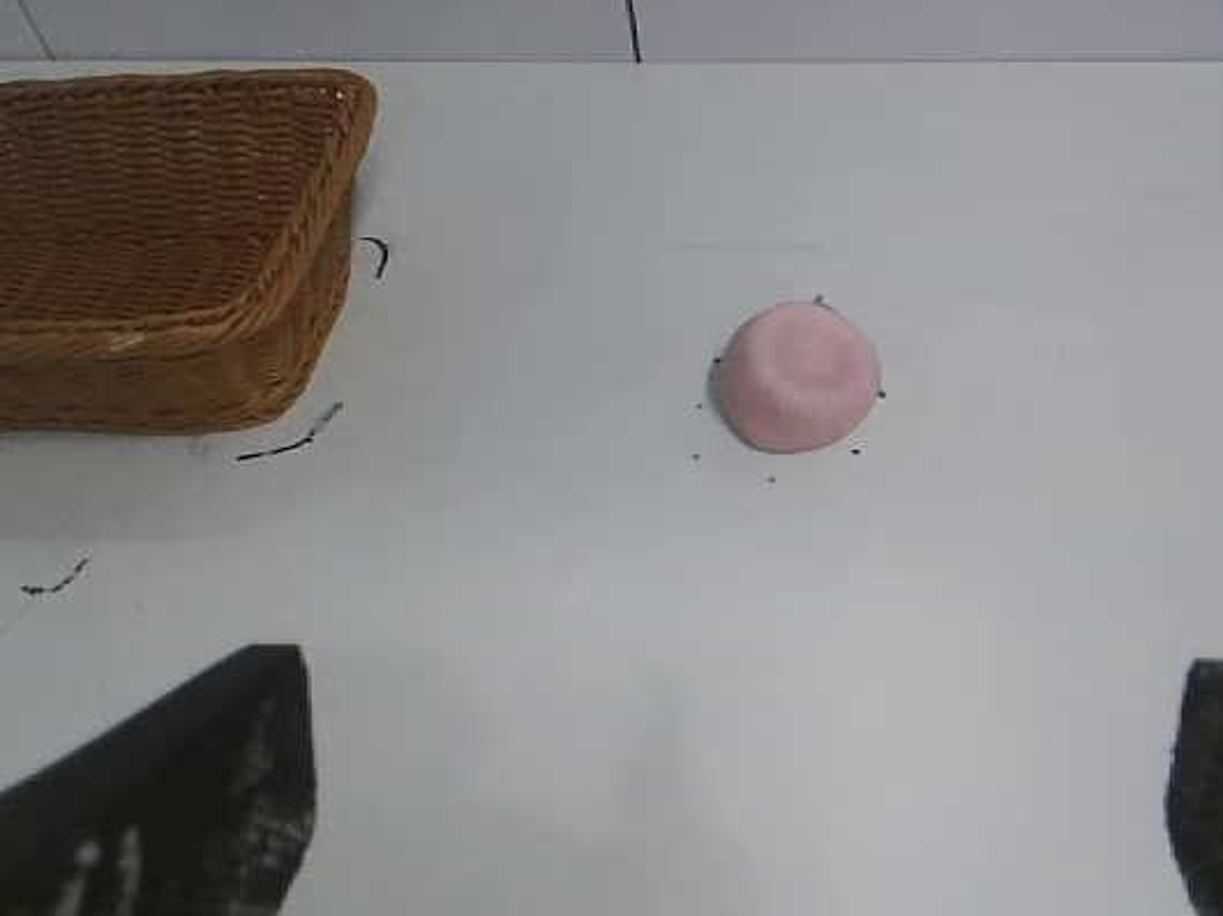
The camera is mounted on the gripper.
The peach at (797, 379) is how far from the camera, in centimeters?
approximately 46.6 centimeters
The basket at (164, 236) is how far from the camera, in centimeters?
approximately 59.5 centimeters
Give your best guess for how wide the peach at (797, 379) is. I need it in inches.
approximately 2.6 inches
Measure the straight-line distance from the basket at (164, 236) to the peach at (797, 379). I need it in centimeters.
approximately 34.4 centimeters
